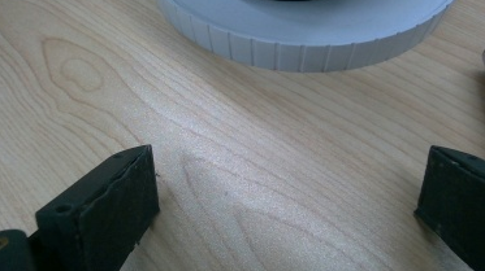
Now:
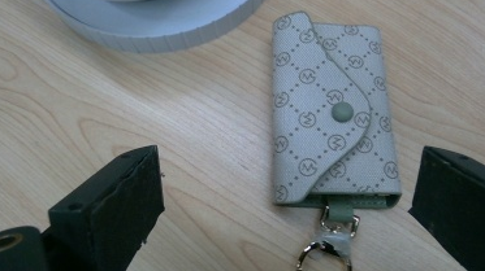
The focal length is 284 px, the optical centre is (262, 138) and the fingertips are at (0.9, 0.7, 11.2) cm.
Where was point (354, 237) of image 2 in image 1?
out of view
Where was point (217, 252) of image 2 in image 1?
out of view
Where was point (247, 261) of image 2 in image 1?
out of view
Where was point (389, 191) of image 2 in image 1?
out of view
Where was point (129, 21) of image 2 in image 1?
[272, 25]
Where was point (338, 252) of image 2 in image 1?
out of view
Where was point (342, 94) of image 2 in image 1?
out of view
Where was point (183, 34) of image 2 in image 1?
[354, 46]
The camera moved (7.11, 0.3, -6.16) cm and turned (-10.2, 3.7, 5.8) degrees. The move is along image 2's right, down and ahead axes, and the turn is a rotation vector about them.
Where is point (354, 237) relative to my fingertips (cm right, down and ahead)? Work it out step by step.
Same point in image 1: out of view, so can't triangulate
Estimated depth ≈ 14.4 cm
Right of the camera = (x - centre x) × depth / focal length = (354 - 262) × 14.4 / 284 = 4.7 cm
Down from the camera = (y - centre y) × depth / focal length = (237 - 138) × 14.4 / 284 = 5.0 cm
Offset = (right, down, depth) - fingertips = (4.7, 5.0, 14.4) - (0.9, 0.7, 11.2) = (3.8, 4.3, 3.2) cm
Between the fingers? no
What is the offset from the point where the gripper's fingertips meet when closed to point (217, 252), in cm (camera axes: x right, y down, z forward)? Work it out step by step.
Same point in image 1: out of view, so can't triangulate
Estimated depth ≈ 14.3 cm
Right of the camera = (x - centre x) × depth / focal length = (217 - 262) × 14.3 / 284 = -2.3 cm
Down from the camera = (y - centre y) × depth / focal length = (252 - 138) × 14.3 / 284 = 5.7 cm
Offset = (right, down, depth) - fingertips = (-2.3, 5.7, 14.3) - (0.9, 0.7, 11.2) = (-3.2, 5.0, 3.1) cm
Between the fingers? no
